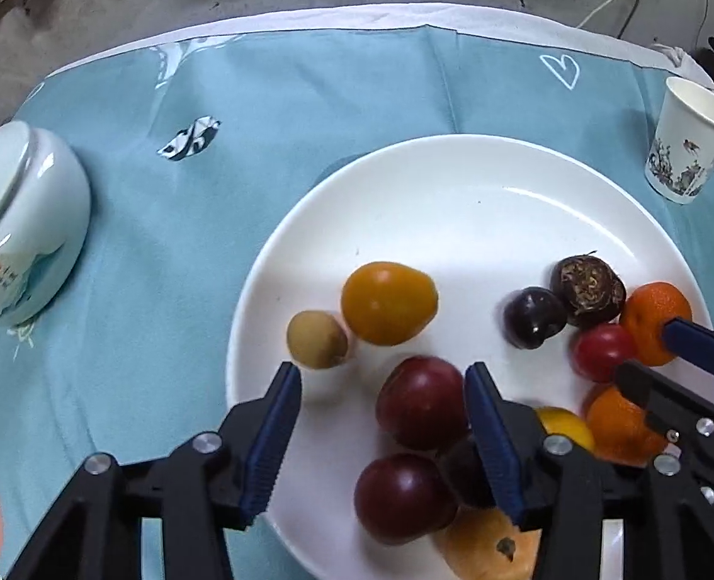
Prompt: What distance separates the spot at pixel [478, 314] from the camera? Round it. Use a full sentence.
Response: The photo places the spot at pixel [478, 314] at a depth of 7 inches.

Prompt: Determine the distance from the red tomato @ [600, 352] to the small wrapper @ [189, 139]. Round it. Use a full sentence.
Response: The segment joining the red tomato @ [600, 352] and the small wrapper @ [189, 139] has a length of 11 inches.

Prompt: Need depth of the red tomato @ [600, 352] from the camera. Round it. Tell me briefly.
Response: The camera depth at the red tomato @ [600, 352] is 6 inches.

Prompt: How far back from the lens is the paper cup @ [689, 148]? Round it. Use a full sentence.
Response: The paper cup @ [689, 148] has a depth from the camera of 7 inches.

Prompt: The small tan fruit @ [317, 341] vs the small wrapper @ [189, 139], which is nearer the lens? Use a full sentence.
Response: Looking at the small tan fruit @ [317, 341] and the small wrapper @ [189, 139], the camera sits closer to the small tan fruit.

Prompt: Which is at a greater distance from the camera, the yellow-orange fruit @ [389, 303] or the spot at pixel [487, 167]? Use a full sentence.
Response: Out of the yellow-orange fruit @ [389, 303] and the spot at pixel [487, 167], the one further from the camera is the spot at pixel [487, 167].

